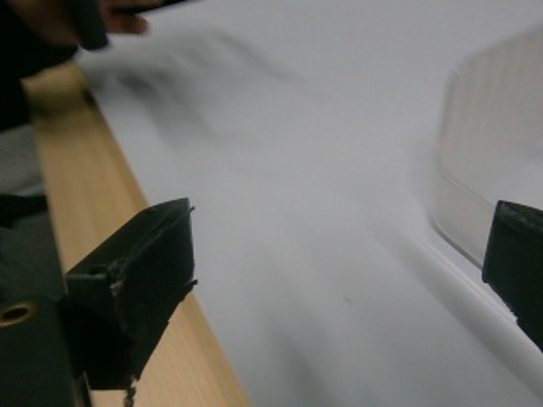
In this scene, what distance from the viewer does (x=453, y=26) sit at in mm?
397

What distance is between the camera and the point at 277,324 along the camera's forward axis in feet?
0.623

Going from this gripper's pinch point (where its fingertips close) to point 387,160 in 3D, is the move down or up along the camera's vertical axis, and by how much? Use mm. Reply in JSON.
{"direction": "up", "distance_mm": 38}

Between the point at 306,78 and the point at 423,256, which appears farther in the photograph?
the point at 306,78

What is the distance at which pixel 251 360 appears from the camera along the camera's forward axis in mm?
180

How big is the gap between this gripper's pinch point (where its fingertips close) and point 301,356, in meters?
0.094

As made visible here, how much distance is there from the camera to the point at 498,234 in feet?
0.274

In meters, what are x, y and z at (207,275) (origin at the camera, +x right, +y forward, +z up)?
(-0.036, 0.217, -0.042)

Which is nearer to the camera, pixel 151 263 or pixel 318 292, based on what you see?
pixel 151 263

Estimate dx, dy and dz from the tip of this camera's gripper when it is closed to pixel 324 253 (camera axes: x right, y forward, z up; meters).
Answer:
(0.014, 0.104, -0.023)

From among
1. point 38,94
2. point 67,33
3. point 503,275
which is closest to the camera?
point 503,275

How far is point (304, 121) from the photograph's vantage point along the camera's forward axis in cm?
30.9

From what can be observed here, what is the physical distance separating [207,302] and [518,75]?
21.3 cm

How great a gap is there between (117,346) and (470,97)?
0.631ft

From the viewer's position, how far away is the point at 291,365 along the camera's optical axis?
17.5 cm

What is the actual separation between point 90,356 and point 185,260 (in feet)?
0.092

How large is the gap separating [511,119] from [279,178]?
0.506 ft

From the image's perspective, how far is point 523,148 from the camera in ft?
0.797

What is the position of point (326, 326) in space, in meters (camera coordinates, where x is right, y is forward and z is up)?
(0.028, 0.185, -0.062)

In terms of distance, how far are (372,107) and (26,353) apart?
0.987 feet

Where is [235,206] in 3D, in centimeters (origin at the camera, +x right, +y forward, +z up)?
(-2.4, 25.2, -0.2)

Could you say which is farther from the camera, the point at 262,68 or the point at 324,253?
the point at 262,68

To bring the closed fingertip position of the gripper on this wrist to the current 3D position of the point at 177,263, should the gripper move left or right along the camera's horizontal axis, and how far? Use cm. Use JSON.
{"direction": "left", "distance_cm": 3.9}

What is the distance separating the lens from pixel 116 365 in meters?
0.069

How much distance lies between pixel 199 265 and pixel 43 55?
28.1 centimetres

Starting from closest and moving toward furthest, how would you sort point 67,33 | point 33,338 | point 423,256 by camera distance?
1. point 33,338
2. point 423,256
3. point 67,33

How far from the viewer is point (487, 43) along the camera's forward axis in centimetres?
36.2
